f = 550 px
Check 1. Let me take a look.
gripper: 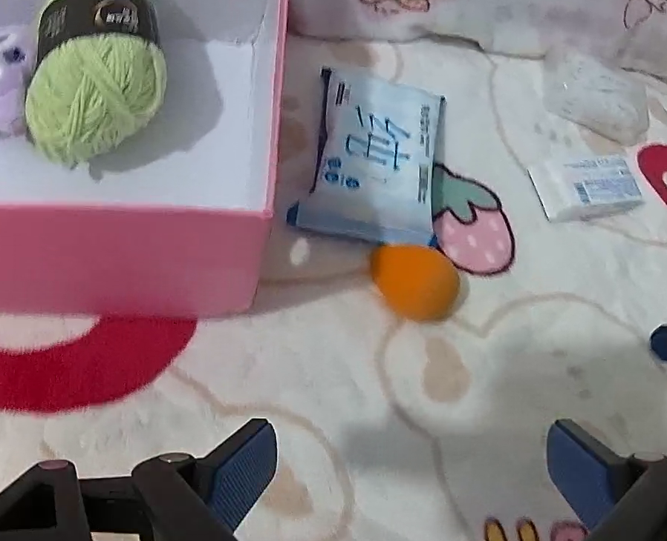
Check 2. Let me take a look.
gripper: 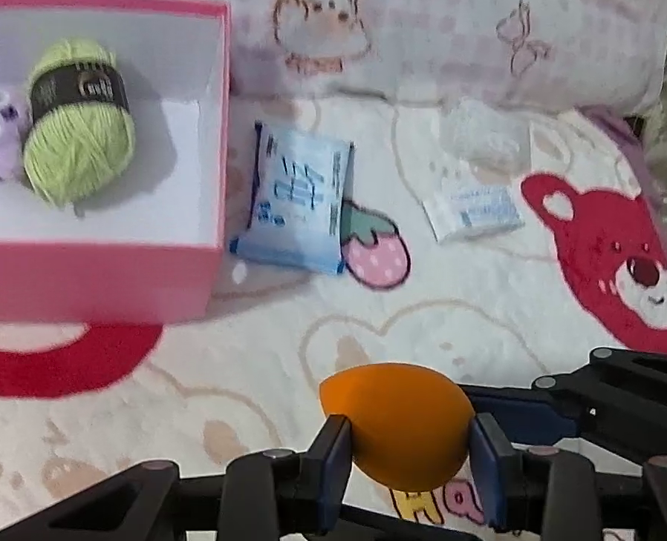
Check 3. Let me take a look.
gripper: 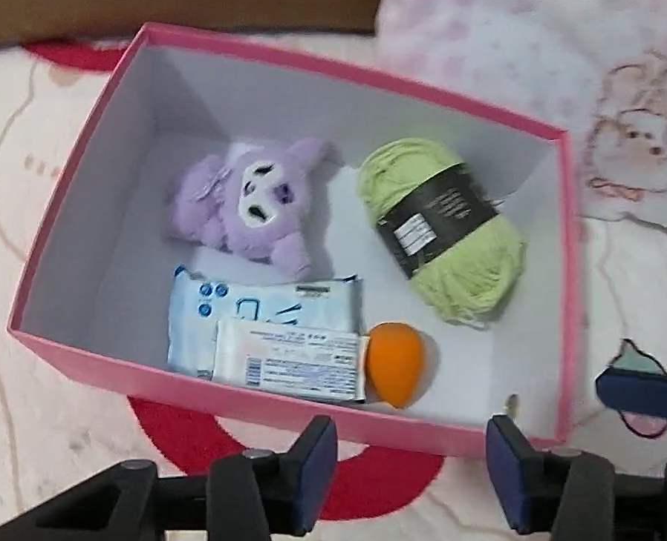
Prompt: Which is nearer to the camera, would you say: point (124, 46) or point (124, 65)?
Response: Point (124, 65).

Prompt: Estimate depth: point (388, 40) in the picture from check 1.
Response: ~0.387 m.

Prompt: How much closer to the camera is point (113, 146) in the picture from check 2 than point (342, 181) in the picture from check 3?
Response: 0.067 m.

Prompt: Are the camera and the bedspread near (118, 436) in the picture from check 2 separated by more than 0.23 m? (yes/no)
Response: Yes.

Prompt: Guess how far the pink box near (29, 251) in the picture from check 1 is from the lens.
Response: ~0.199 m.

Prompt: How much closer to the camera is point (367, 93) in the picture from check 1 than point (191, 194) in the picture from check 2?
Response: 0.069 m.

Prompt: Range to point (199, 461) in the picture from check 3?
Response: ~0.322 m.

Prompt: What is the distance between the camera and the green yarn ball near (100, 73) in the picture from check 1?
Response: ~0.251 m.

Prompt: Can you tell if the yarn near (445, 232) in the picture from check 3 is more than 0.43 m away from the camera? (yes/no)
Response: No.

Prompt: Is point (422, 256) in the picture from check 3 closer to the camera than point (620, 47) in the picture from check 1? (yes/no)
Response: Yes.

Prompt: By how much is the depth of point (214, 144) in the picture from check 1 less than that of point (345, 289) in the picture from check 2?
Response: 0.094 m.

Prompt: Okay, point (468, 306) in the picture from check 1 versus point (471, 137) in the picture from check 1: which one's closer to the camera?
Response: Point (468, 306) in the picture from check 1.

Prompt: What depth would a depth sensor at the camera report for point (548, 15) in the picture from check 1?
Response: ~0.388 m.

